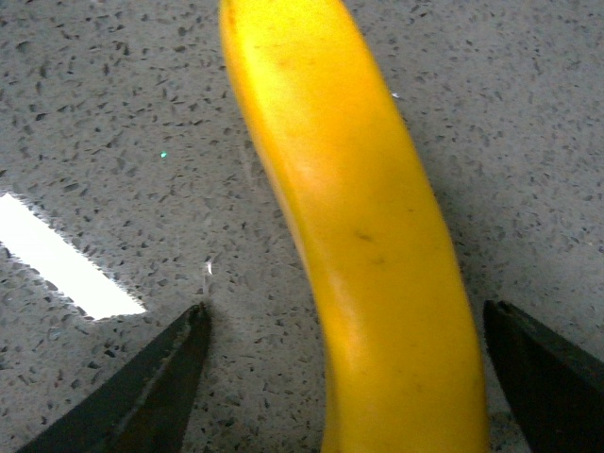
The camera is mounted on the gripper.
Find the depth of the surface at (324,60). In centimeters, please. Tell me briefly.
The surface at (324,60) lies at roughly 8.1 centimeters from the camera.
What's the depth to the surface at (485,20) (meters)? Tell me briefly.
In camera coordinates, the surface at (485,20) has a depth of 0.131 meters.
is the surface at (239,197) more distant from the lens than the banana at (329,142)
Yes
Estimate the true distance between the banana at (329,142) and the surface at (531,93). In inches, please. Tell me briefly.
The straight-line distance between the banana at (329,142) and the surface at (531,93) is 3.9 inches.
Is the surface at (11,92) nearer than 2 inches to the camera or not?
No
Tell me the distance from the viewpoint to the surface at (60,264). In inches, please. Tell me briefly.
In this image, the depth of the surface at (60,264) is roughly 3.9 inches.
